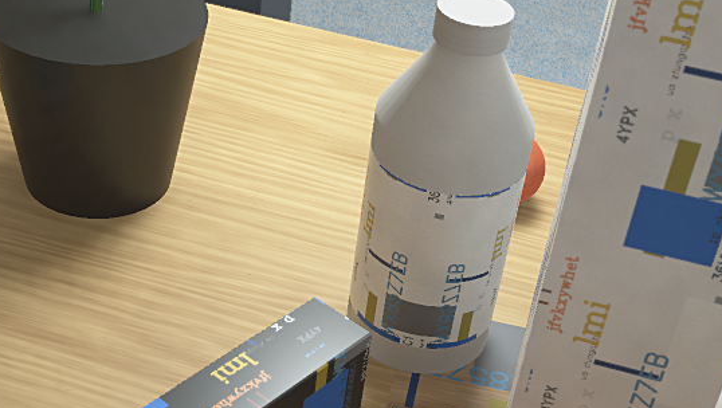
sensor-to-surface at (124, 302) distance: 557 millimeters.
the surface at (97, 20) or the bottle seen at (442, 192) farther away: The surface at (97, 20).
farther of the surface at (638, 126) and the surface at (376, 145): The surface at (376, 145).
camera range to the surface at (477, 211): 492 millimeters.
